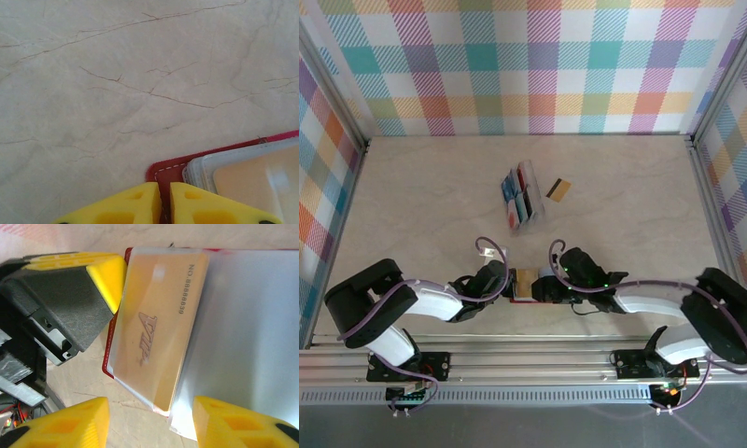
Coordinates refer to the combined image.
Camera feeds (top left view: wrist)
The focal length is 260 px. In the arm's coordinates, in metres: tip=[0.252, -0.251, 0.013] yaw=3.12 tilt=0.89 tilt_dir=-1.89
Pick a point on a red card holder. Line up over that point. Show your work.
Red card holder: at (168, 169)
Spot straight below the gripper: (159, 196)
Error right in the picture ≈ 0.004 m
Error up in the picture ≈ 0.011 m
Picture right, in the arm's axes = (cos(yaw), sin(yaw)) = (cos(3.12), sin(3.12)) = (-1.000, 0.022)
Picture up, in the arm's axes = (-sin(yaw), cos(yaw)) = (-0.022, -1.000)
Move = error right · picture right + error up · picture up = 0.004 · (-1.000, 0.022) + 0.011 · (-0.022, -1.000) = (-0.004, -0.011) m
Goal = tip + move = (0.252, -0.251) + (-0.004, -0.011) = (0.248, -0.262) m
Distance to move = √((-0.004)² + (-0.011)²) = 0.012 m
Lined up to begin with (within 0.02 m)? 0.012 < 0.02, so yes
